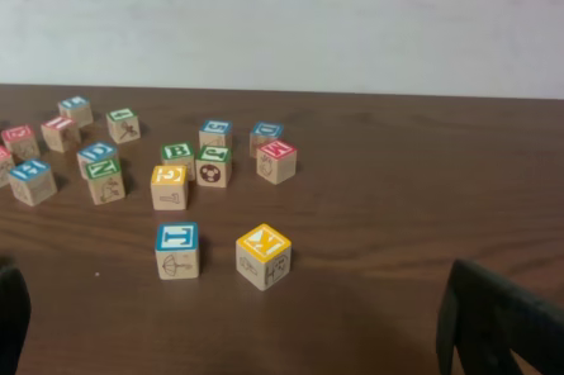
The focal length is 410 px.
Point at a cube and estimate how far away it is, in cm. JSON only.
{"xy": [262, 246], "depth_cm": 29.9}
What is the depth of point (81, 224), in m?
0.368
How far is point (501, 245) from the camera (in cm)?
33.5
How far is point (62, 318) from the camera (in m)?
0.285
